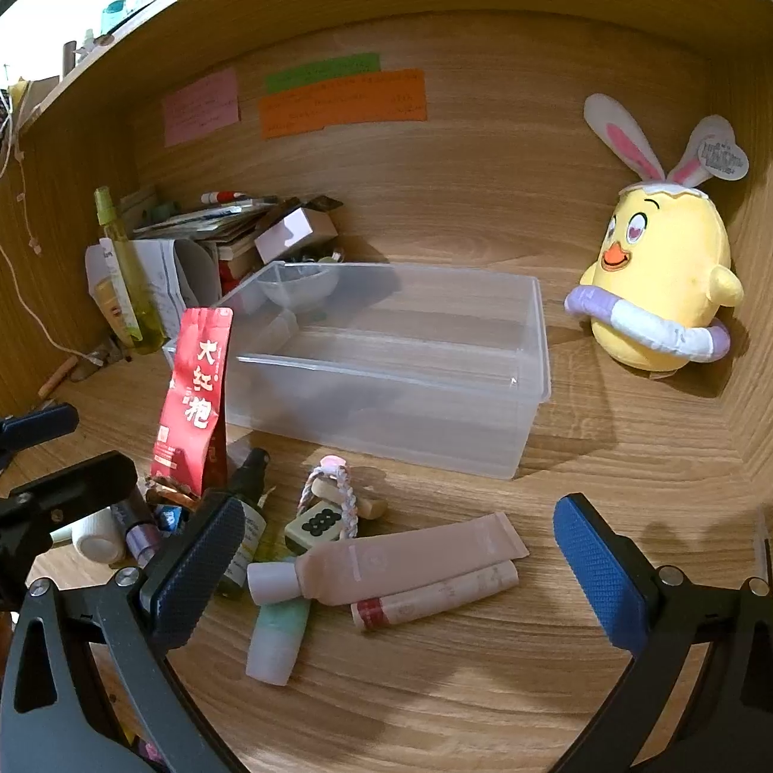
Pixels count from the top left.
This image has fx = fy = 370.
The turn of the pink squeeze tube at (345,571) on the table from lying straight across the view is 14 degrees.
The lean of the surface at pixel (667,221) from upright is 38 degrees.
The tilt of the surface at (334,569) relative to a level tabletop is 37 degrees.
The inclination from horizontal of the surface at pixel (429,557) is 15 degrees.
